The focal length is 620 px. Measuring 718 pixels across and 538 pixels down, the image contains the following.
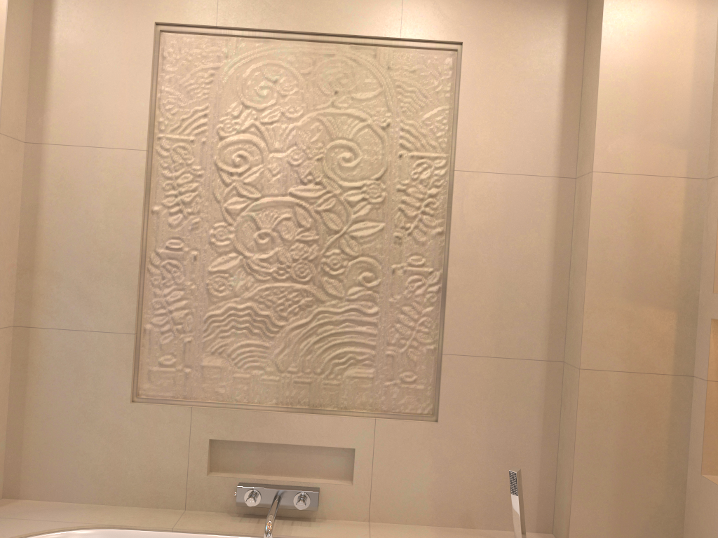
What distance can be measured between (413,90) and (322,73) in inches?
12.8

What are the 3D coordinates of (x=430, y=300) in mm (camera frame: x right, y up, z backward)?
(252, -110, -2184)

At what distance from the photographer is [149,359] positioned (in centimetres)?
219

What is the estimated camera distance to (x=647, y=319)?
2.01 m

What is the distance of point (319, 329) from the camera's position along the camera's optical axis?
2.19 m

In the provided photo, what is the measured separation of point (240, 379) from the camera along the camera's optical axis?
2.18 metres

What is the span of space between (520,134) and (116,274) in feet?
4.87

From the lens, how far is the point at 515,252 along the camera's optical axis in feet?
7.08

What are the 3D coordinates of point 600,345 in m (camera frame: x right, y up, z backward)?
(0.78, -0.25, -2.01)

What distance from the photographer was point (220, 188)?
2.18 meters

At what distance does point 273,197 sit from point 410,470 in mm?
1068

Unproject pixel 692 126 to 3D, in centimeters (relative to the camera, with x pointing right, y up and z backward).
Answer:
(108, 46, -201)

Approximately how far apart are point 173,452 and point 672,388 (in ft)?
5.52

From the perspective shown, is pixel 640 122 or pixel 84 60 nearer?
pixel 640 122

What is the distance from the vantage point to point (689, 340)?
201 cm

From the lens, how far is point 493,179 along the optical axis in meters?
2.16

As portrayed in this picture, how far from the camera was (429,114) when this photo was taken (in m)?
2.18

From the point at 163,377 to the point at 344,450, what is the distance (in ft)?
2.26

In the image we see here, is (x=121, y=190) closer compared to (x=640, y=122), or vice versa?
(x=640, y=122)

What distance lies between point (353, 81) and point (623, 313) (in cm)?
120
